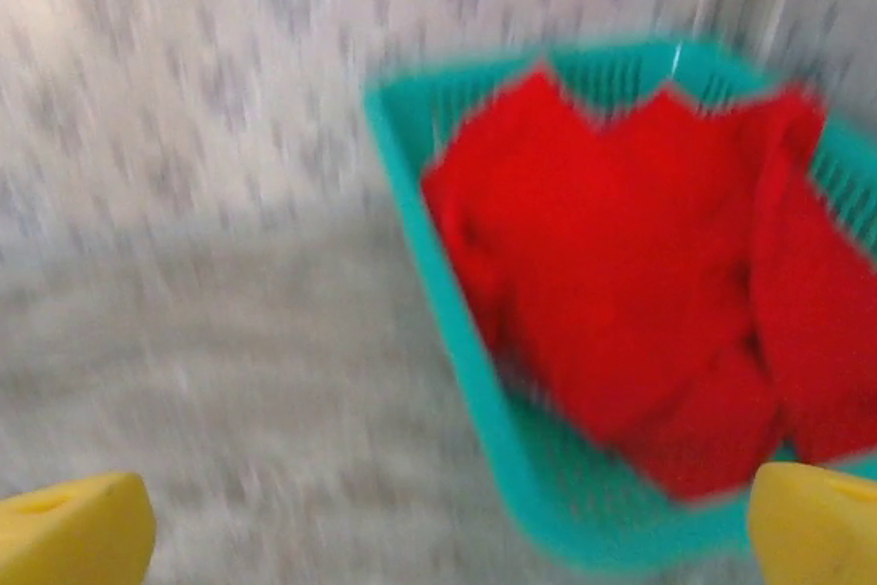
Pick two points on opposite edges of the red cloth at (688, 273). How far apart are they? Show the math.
Physical size ≈ 19.2 cm
Edges: (517, 358), (822, 207)
Size in the image = sqrt((822 - 517)^2 + (358 - 207)^2) = 340 px
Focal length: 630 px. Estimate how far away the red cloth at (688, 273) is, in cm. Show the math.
Depth = focal length * physical size / size in the image = 630 * 19.2 / 340 = 35.6 cm
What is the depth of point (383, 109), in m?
0.422
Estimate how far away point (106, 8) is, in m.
0.392
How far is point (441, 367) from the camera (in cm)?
37.3
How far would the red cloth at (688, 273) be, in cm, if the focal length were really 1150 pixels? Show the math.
Depth = focal length * physical size / size in the image = 1150 * 19.2 / 340 = 64.9 cm
